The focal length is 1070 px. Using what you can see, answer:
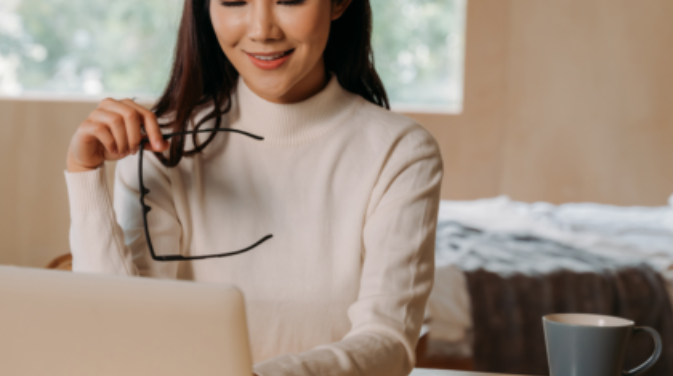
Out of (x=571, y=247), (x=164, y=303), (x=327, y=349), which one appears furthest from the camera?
(x=571, y=247)

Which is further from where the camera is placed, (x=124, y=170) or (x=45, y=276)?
(x=124, y=170)

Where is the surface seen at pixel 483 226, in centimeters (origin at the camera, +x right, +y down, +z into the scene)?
(45, 12, 337)

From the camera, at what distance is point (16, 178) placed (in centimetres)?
483

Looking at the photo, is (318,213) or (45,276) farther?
(318,213)

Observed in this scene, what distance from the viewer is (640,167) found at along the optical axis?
519 centimetres

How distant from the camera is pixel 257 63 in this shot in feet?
3.87

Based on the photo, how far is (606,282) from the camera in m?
2.71

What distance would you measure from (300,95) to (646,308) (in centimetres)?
160

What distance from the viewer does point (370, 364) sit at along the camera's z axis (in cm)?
102

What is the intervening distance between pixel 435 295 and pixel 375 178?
142 centimetres

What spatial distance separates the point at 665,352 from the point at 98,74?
3.19m

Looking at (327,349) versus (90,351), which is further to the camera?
(327,349)

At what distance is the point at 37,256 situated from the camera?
4.87 metres

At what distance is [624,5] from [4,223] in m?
3.06

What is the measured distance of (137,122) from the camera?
3.47 feet

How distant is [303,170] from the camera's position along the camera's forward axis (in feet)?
4.22

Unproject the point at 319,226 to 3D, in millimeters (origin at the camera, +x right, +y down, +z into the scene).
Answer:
(-20, 45, 1265)

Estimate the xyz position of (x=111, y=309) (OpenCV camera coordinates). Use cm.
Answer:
(-16, 9, 75)

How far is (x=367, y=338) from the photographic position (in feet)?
3.46

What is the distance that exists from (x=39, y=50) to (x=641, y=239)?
9.66 feet

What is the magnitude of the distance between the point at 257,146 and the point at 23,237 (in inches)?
150

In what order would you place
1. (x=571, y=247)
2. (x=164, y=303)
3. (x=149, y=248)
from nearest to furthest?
(x=164, y=303), (x=149, y=248), (x=571, y=247)
